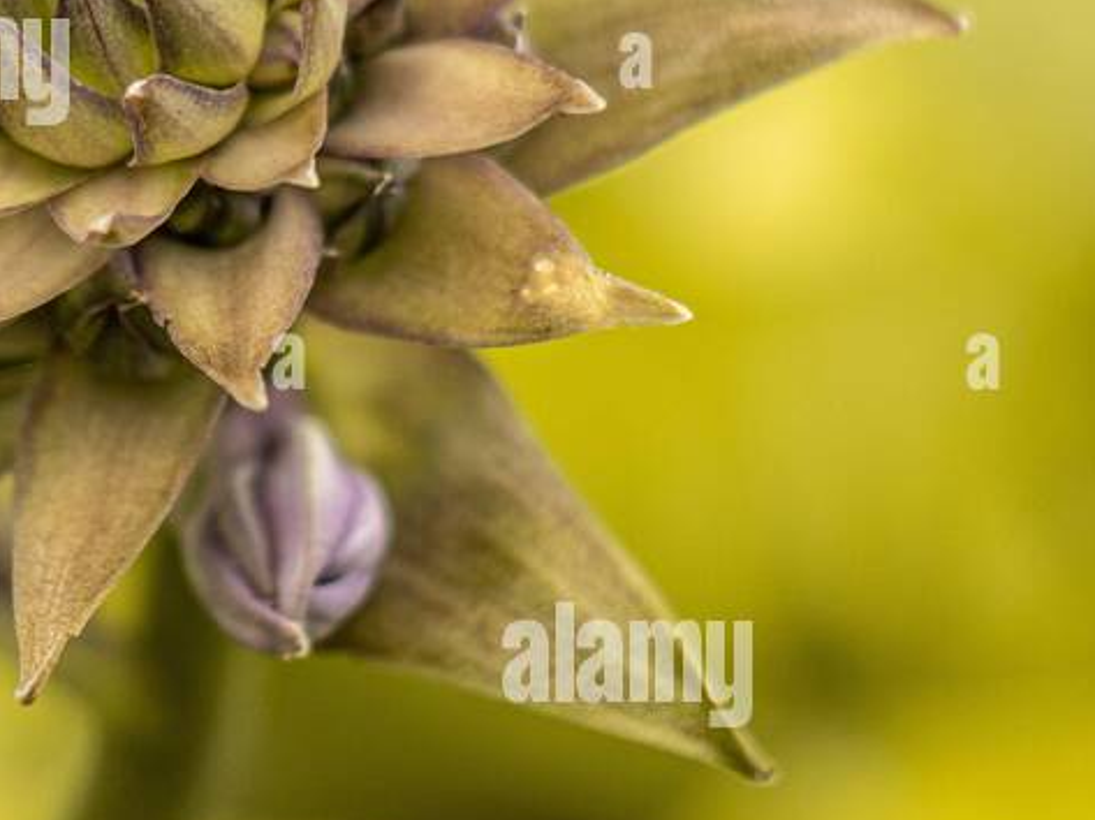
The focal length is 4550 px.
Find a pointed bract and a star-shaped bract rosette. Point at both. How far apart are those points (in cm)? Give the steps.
Pointed bract: at (695, 38), depth ≈ 21.5 cm
Star-shaped bract rosette: at (165, 59), depth ≈ 20.9 cm
Offset in the image plane ≈ 2.5 cm
Depth offset = 21.5 - 20.9 = 0.6 cm
Total distance = √(offset in the image plane² + depth offset²) = √(2.5² + 0.6²) = 2.6 cm
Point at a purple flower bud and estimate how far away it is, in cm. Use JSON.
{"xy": [285, 531], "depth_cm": 21.6}
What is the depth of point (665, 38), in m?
0.216
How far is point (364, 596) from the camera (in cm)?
21.8
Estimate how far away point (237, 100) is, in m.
0.209
